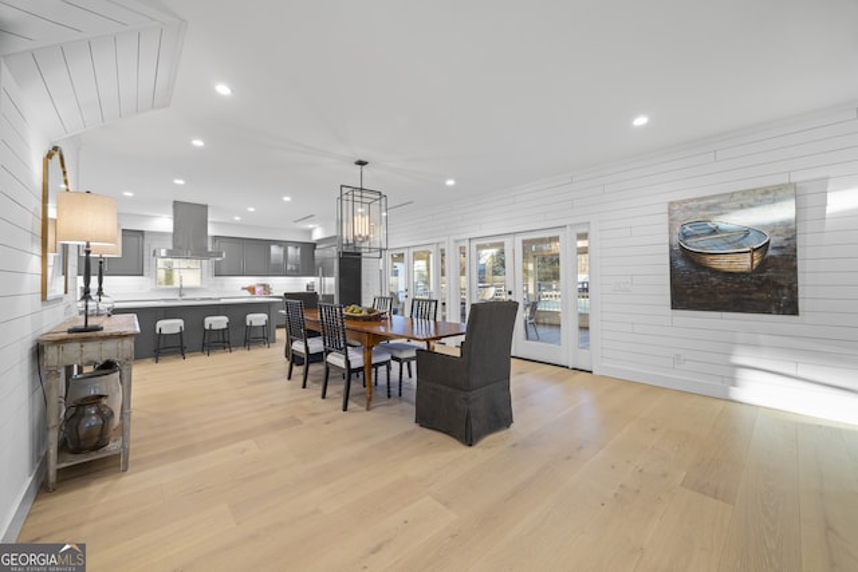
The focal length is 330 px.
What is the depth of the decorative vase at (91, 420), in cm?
212.3
